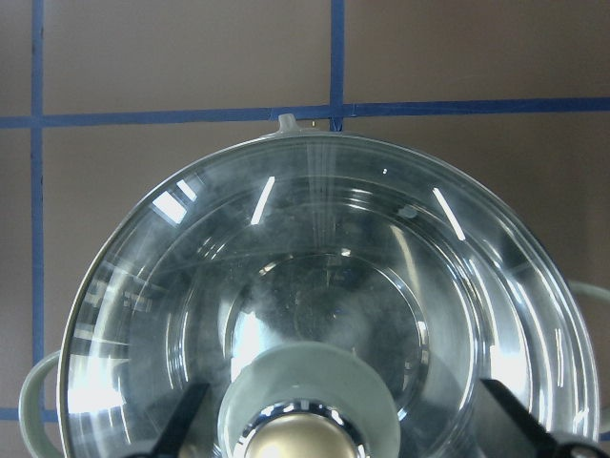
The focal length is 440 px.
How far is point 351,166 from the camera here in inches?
8.59

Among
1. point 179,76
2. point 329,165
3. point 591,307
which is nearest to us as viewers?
point 329,165

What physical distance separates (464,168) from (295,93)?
0.138 meters

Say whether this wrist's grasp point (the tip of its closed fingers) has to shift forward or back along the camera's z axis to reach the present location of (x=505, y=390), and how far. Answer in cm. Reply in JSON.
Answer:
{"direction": "back", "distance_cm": 2.5}

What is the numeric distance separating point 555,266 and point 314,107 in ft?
0.686

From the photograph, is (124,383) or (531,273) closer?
(531,273)

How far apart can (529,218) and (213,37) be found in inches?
10.84

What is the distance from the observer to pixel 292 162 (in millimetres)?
220

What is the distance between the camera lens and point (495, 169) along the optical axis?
12.68 inches

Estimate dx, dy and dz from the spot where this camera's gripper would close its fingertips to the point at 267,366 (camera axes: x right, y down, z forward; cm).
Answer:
(-2.7, -0.7, 0.6)

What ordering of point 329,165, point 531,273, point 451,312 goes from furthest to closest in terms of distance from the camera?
point 451,312, point 329,165, point 531,273

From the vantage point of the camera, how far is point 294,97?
0.337 meters

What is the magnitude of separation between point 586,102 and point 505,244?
0.190 m

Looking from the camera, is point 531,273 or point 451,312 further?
point 451,312

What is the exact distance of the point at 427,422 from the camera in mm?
278

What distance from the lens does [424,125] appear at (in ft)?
1.074

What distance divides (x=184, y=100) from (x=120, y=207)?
98 mm

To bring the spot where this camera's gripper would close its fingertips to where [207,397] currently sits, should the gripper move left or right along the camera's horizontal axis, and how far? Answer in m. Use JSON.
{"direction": "left", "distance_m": 0.043}

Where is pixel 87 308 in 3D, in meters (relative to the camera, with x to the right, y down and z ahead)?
(-0.106, 0.039, 0.208)

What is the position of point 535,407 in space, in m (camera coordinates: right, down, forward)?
(0.104, 0.084, 0.203)

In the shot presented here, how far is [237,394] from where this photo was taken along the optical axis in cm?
16.6

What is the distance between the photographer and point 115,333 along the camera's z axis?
0.221m

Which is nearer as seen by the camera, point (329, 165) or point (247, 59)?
point (329, 165)

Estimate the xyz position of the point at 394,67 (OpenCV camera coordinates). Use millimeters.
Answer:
(62, -119, 330)

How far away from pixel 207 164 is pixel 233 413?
0.364ft

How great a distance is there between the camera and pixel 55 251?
13.89 inches

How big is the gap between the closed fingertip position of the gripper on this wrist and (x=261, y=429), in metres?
0.032
